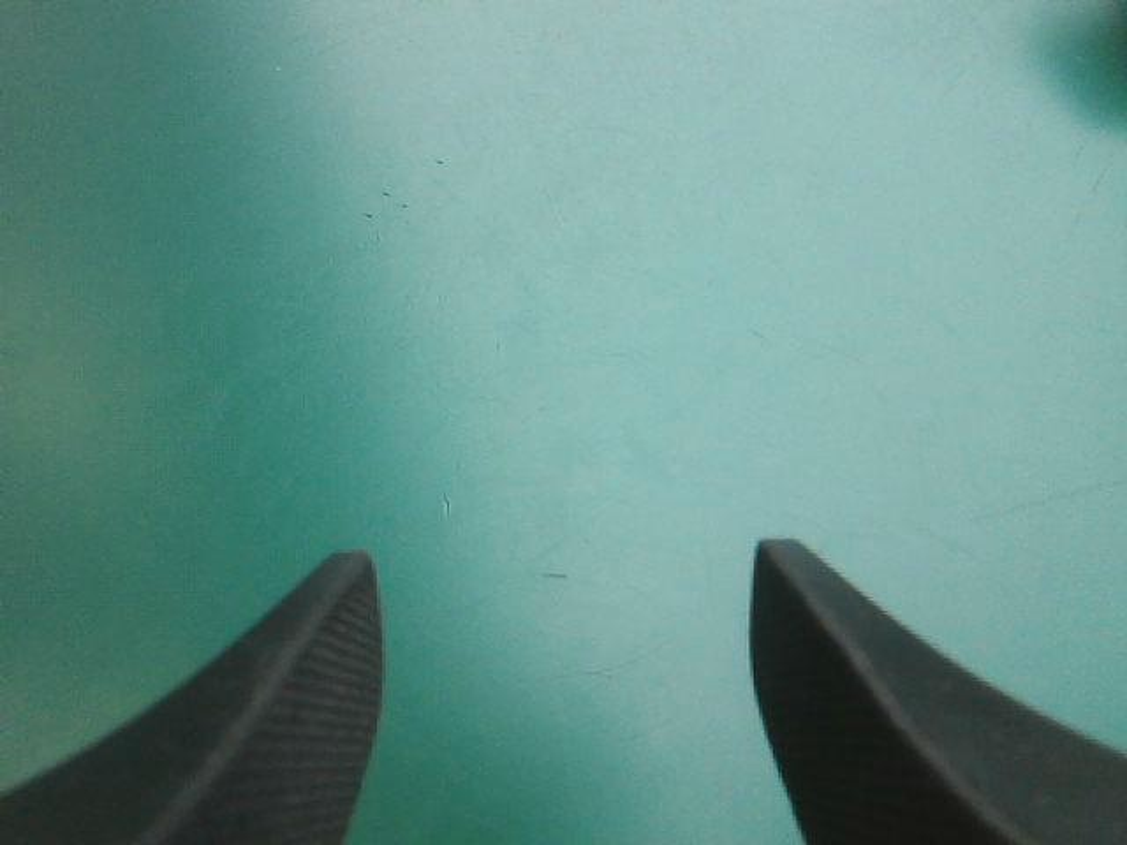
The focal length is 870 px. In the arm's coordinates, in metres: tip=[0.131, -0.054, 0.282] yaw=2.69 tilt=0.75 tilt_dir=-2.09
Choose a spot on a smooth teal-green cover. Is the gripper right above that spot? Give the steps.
Smooth teal-green cover: pixel (546, 303)
Going straight down, the gripper lands at: (528, 688)
Error right in the image ≈ 0.010 m
Error up in the image ≈ 0.158 m
Image right, in the arm's axes = (cos(yaw), sin(yaw)) = (cos(2.69), sin(2.69)) = (-0.900, 0.436)
Image up, in the arm's axes = (-sin(yaw), cos(yaw)) = (-0.436, -0.900)
Move = error right × image right + error up × image up = 0.010 × (-0.900, 0.436) + 0.158 × (-0.436, -0.900) = (-0.078, -0.138) m
Goal = tip + move = (0.131, -0.054) + (-0.078, -0.138) = (0.053, -0.192) m
Distance to move = √((-0.078)² + (-0.138)²) = 0.159 m
Lined up (within 0.02 m)? 0.159 ≥ 0.02, so no
